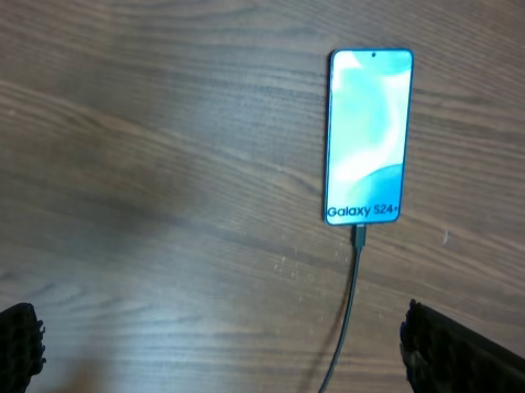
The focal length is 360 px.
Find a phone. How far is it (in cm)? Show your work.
Pixel: (371, 72)
Endpoints: (364, 223), (371, 49)
Size in the image = √((371 - 364)² + (223 - 49)²) = 174 px
Real size ≈ 15.5 cm
Depth = focal length · real size / size in the image = 360 · 15.5 / 174 = 32.1 cm
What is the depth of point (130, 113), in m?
0.303
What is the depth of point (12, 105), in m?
0.292
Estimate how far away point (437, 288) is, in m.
0.377
